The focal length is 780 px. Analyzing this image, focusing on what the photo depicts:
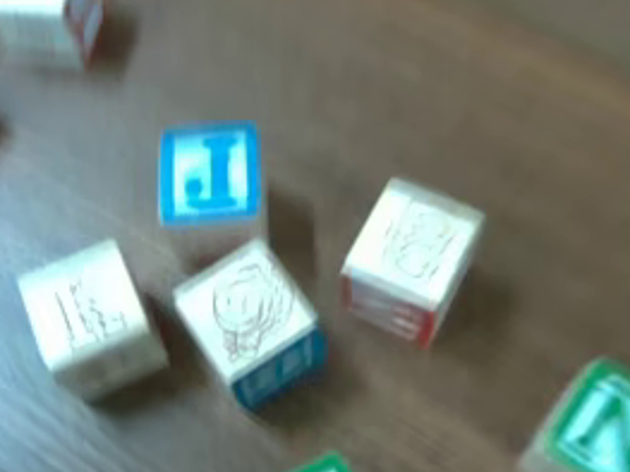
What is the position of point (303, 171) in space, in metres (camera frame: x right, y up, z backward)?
(-0.004, 0.022, -0.271)

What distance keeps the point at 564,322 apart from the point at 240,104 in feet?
0.45

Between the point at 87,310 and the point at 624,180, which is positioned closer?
the point at 87,310

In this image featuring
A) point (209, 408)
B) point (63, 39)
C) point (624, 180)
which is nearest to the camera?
point (209, 408)

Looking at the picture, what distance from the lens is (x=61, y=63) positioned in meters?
0.30

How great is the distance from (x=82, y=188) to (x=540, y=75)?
0.17 metres

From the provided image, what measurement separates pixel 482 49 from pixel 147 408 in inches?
6.95

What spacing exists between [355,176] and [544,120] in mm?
70

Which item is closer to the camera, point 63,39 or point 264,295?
point 264,295

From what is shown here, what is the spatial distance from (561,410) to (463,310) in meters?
0.05

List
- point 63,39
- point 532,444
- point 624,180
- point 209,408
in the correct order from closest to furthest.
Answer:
point 532,444 → point 209,408 → point 624,180 → point 63,39

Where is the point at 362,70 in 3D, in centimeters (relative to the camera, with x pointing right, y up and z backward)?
(1.8, 6.1, -29.1)

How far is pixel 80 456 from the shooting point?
0.744 ft

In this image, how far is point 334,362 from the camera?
0.778 ft

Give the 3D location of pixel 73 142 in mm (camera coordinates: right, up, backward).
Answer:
(-87, 33, -281)

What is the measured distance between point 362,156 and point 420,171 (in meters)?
0.02

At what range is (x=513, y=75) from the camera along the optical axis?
0.29 meters

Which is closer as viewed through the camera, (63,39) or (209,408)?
(209,408)

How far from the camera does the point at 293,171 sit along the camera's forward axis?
0.889 feet

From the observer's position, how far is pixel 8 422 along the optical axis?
0.763 feet

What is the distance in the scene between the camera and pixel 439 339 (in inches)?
9.44

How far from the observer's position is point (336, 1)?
30.7 centimetres

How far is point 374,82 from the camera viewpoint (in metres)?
0.29
